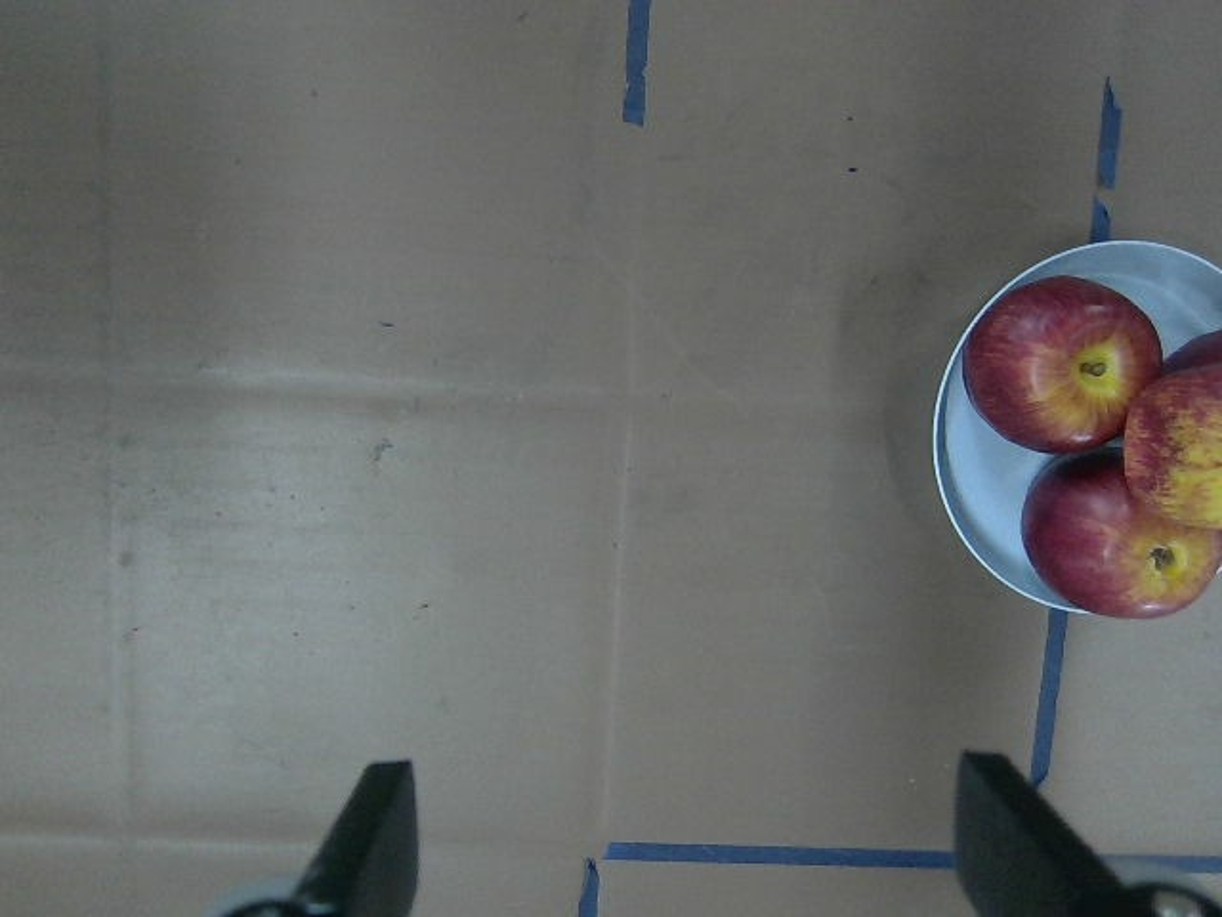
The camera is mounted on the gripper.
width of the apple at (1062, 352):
7 cm
